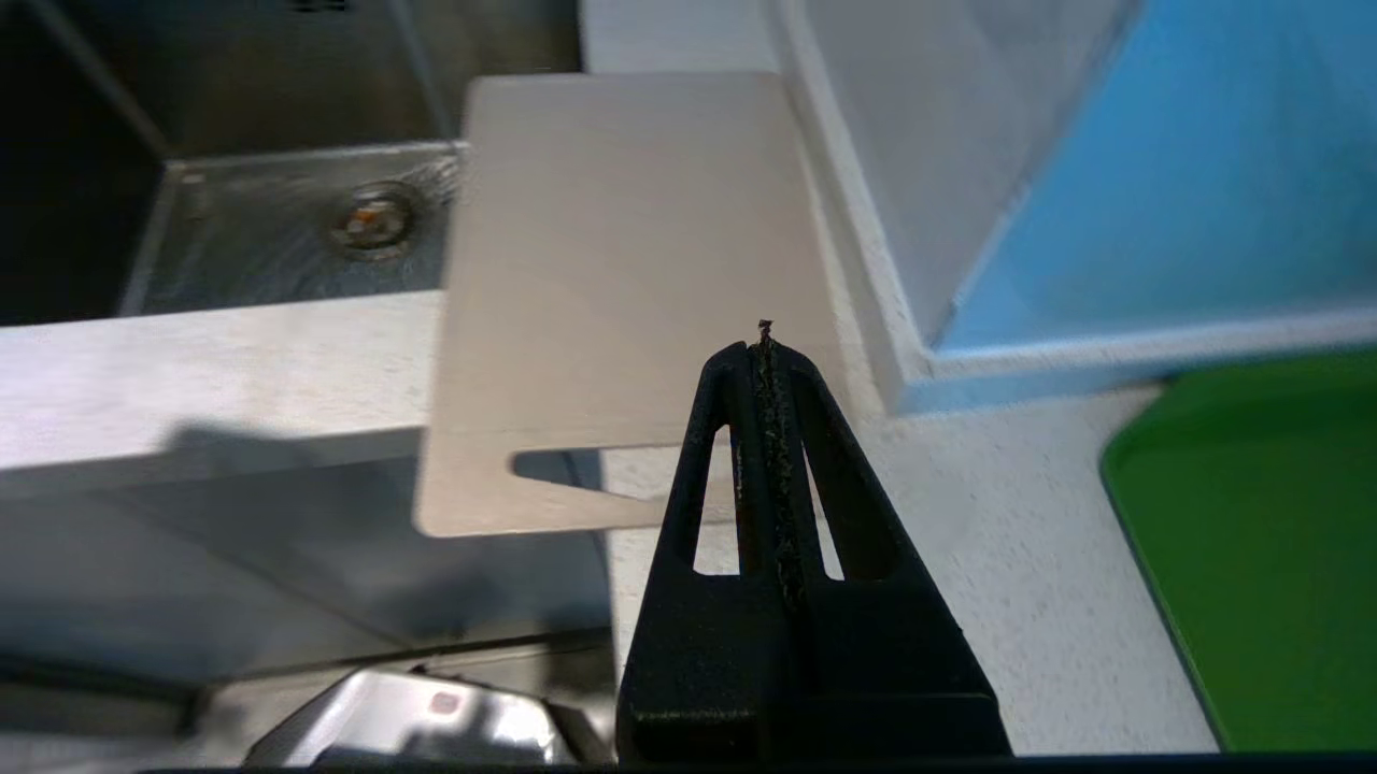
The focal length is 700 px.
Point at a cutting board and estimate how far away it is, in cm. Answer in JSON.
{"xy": [633, 229], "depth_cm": 46.3}
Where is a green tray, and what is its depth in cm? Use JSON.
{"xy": [1240, 466], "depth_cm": 39.7}
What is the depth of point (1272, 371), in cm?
39.4
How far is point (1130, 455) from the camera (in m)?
0.40
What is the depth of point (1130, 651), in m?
0.34
